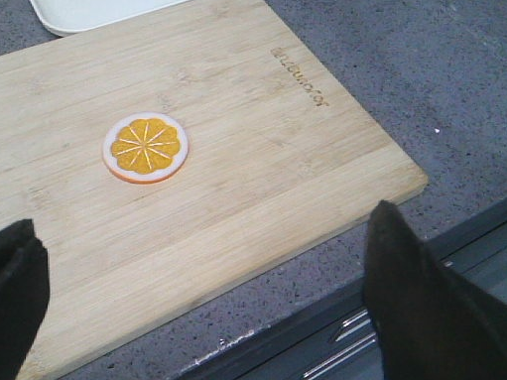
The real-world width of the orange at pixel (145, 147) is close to 2.2 inches.
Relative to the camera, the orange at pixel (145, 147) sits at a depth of 12.9 inches.
